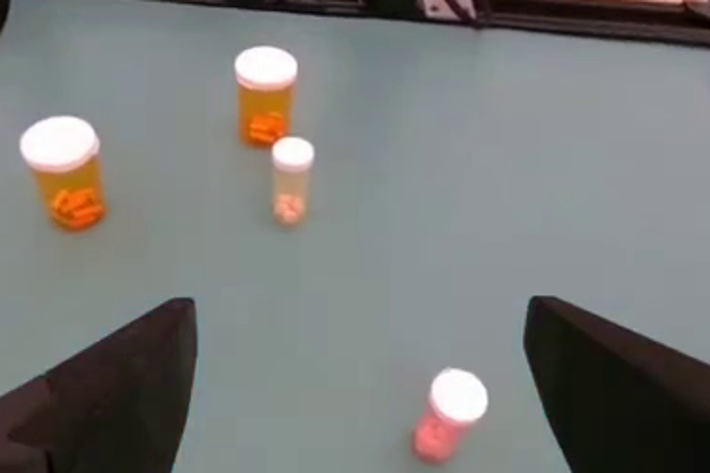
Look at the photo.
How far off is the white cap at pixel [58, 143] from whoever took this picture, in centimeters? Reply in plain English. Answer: The white cap at pixel [58, 143] sits 38.0 centimeters from the camera.
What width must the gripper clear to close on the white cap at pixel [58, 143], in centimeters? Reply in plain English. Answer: For the white cap at pixel [58, 143], the width is 4.7 centimeters.
